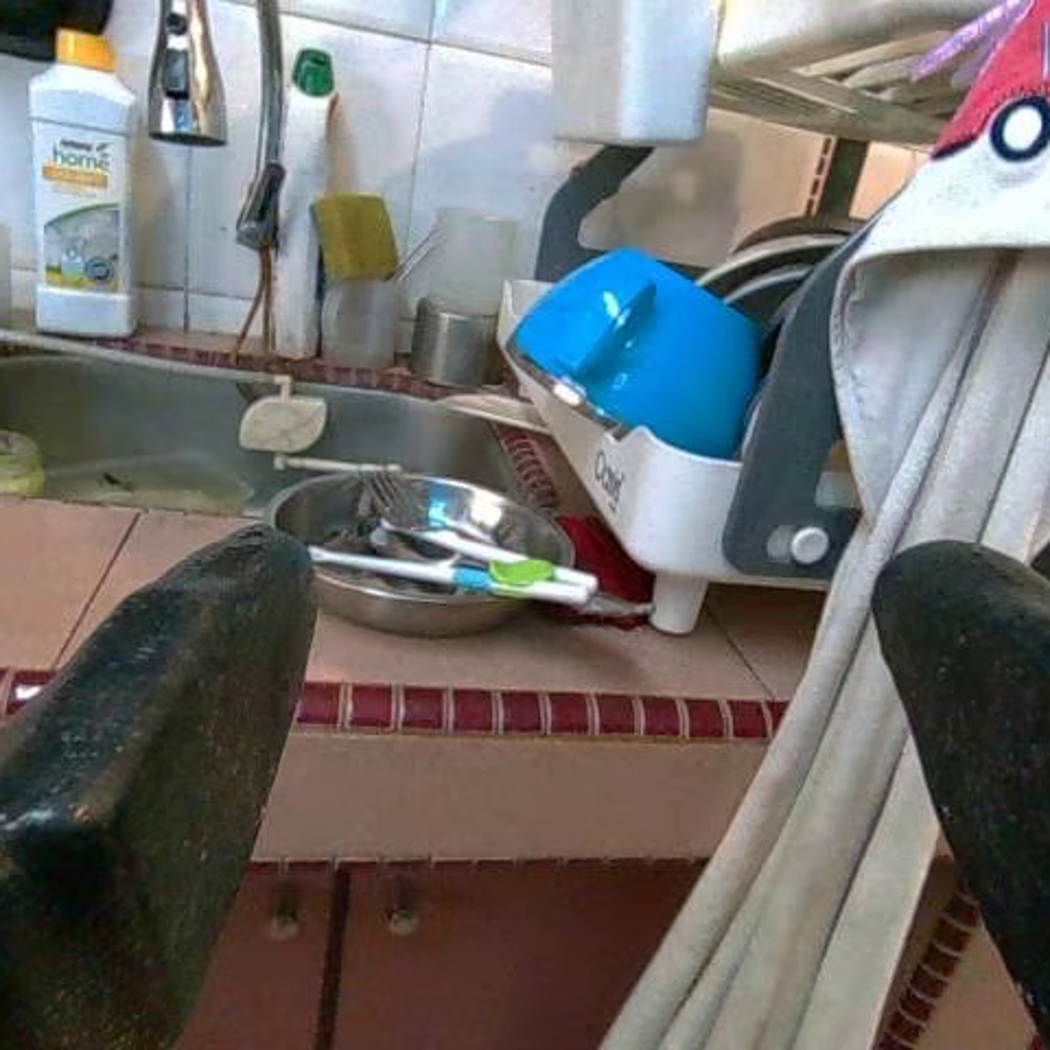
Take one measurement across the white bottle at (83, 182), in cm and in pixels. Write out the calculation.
Real size ≈ 6.8 cm
Opposite edges: (36, 182), (130, 182)
Size in pixels = 130 - 36 = 94 px
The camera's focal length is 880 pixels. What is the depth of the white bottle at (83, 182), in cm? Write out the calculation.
Distance = focal length · real size / size in pixels = 880 · 6.8 / 94 = 63.7 cm
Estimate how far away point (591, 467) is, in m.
0.45
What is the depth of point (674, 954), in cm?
38.6
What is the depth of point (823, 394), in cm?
33.5
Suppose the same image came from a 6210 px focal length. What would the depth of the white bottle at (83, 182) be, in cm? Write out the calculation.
Distance = focal length · real size / size in pixels = 6210 · 6.8 / 94 = 449.2 cm
